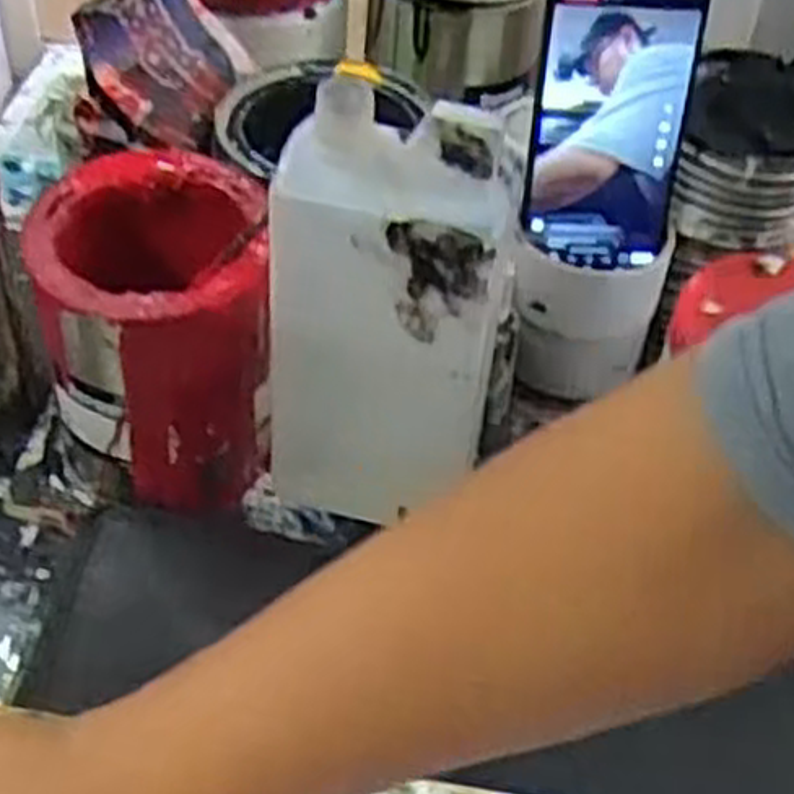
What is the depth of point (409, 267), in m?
0.51
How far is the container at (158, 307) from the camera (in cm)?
58.3
